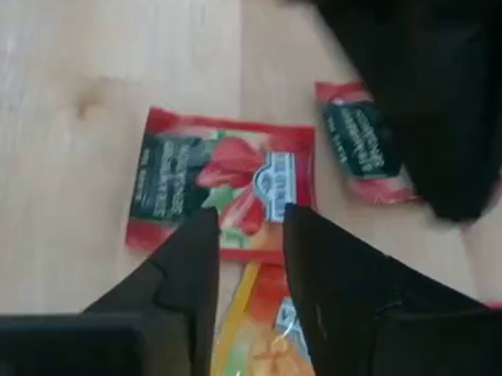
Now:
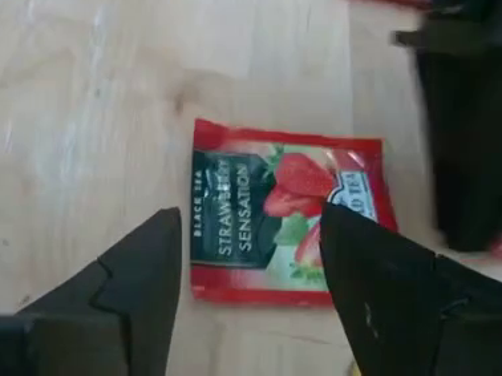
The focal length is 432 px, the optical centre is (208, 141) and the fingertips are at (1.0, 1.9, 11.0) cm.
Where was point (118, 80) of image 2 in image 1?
[29, 94]
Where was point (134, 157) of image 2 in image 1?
[44, 157]
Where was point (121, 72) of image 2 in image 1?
[31, 87]
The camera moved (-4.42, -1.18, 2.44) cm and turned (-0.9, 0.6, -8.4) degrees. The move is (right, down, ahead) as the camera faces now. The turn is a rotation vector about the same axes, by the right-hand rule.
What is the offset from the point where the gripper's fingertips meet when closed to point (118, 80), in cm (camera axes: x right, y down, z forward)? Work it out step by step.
Same point in image 1: (29, 94)
Lens distortion: small
Without the rotation = (29, 94) rotated by (0.9, -0.6, 8.4) degrees = (33, 61)
Disparity in x = 33 − 118 = -85 px
Pixels from centre = 33 − 208 = -175 px
Depth = (focal length × move right − pixels from centre × move ahead) / disparity = (432 × (-4.42) − (-175) × 2.44) / (-85) = (-1909.44 − (-427)) / (-85) = -1482.44 / (-85) = 17.4 cm
Right of the camera = (x − centre x) × depth / focal length = (118 − 208) × 17.4 / 432 = -3.6 cm
Down from the camera = (y − centre y) × depth / focal length = (80 − 141) × 17.4 / 432 = -2.5 cm
Offset = (right, down, depth) − fingertips = (-3.6, -2.5, 17.4) − (1.0, 1.9, 11.0) = (-4.6, -4.4, 6.4) cm
If I closed now, would that point be between the fingertips? no
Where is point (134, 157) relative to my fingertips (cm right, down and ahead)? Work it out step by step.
Same point in image 1: (44, 157)
Lens distortion: small
Without the rotation = (44, 157) rotated by (0.9, -0.6, 8.4) degrees = (39, 126)
Disparity in x = 39 − 134 = -95 px
Pixels from centre = 39 − 208 = -169 px
Depth = (focal length × move right − pixels from centre × move ahead) / disparity = (432 × (-4.42) − (-169) × 2.44) / (-95) = (-1909.44 − (-412.36)) / (-95) = -1497.08 / (-95) = 15.8 cm
Right of the camera = (x − centre x) × depth / focal length = (134 − 208) × 15.8 / 432 = -2.7 cm
Down from the camera = (y − centre y) × depth / focal length = (157 − 141) × 15.8 / 432 = 0.6 cm
Offset = (right, down, depth) − fingertips = (-2.7, 0.6, 15.8) − (1.0, 1.9, 11.0) = (-3.7, -1.3, 4.8) cm
If I closed now, would that point be between the fingertips? no
